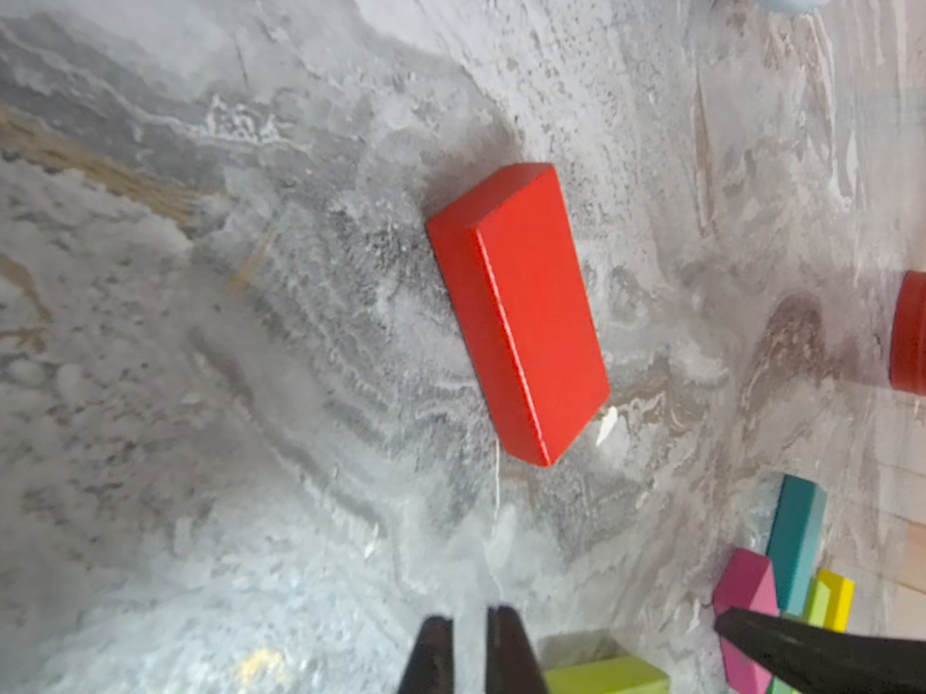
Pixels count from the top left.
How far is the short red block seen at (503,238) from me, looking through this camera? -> 12 cm
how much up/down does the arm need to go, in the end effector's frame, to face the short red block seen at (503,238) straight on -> 4 cm up
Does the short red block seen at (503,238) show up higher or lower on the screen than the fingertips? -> higher
